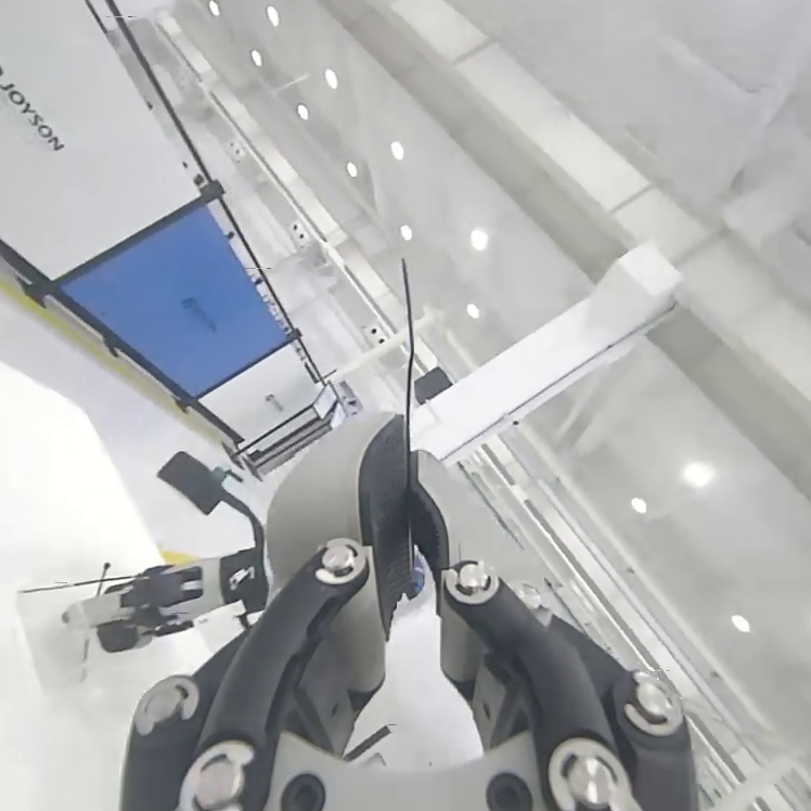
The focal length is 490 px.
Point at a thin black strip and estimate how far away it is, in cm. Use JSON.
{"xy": [209, 191], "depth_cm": 250.4}
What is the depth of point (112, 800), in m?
0.36
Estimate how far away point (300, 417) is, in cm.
461.5
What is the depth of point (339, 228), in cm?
518.4
